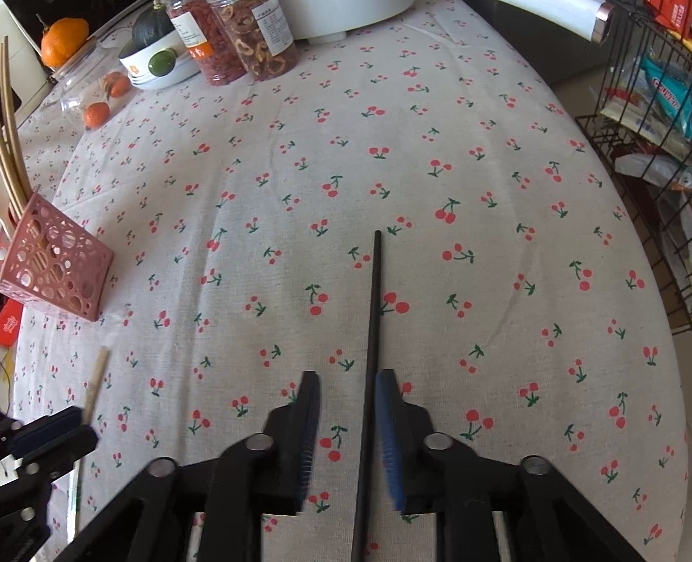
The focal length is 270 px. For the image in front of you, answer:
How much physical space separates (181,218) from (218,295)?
0.270 feet

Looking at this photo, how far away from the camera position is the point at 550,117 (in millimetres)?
195

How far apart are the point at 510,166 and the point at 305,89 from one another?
0.611 ft

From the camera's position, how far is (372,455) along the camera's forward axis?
5.47 inches

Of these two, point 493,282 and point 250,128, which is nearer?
point 493,282

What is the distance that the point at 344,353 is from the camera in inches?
6.39

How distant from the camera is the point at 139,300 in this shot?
0.205 metres

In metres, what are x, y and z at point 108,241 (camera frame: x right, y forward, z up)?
(-0.216, 0.237, 0.038)

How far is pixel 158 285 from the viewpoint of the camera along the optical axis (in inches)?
8.08

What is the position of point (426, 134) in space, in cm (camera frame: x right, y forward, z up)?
(5.6, 20.8, 10.3)

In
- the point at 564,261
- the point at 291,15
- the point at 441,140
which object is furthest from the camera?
the point at 291,15

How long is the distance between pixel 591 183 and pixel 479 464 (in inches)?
7.96

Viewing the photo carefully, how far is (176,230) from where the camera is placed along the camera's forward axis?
0.221 m

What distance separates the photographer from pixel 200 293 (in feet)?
0.639

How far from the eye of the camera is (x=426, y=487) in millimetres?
64

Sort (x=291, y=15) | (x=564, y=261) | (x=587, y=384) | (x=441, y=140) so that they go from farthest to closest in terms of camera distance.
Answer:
(x=291, y=15), (x=441, y=140), (x=564, y=261), (x=587, y=384)

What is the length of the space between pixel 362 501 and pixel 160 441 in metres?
0.128

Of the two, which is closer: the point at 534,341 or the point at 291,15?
the point at 534,341

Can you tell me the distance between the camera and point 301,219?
200 millimetres

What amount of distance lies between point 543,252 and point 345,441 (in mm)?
147

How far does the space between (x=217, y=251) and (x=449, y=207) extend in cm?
14.9

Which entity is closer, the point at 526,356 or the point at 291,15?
the point at 526,356

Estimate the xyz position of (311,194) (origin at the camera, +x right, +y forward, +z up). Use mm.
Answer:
(-23, 206, 56)
